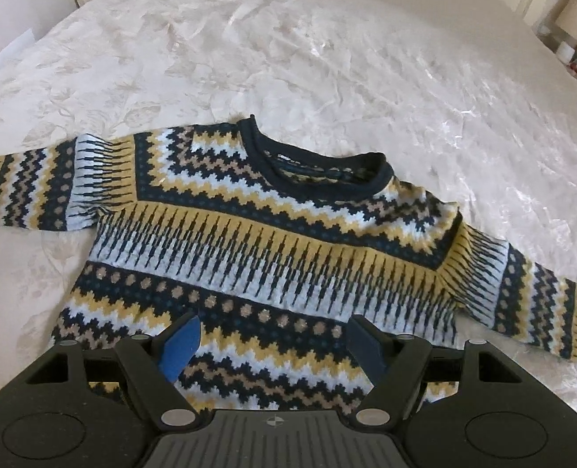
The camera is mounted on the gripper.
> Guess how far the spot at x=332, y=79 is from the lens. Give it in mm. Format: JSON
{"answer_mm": 495}
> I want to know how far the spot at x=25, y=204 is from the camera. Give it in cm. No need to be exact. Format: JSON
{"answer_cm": 30}
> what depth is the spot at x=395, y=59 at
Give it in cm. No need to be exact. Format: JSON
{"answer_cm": 58}
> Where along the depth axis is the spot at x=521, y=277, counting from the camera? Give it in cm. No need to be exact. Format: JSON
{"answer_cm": 33}
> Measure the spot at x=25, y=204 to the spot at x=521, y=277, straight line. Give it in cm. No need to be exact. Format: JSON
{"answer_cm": 61}
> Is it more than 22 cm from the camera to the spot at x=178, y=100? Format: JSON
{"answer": true}
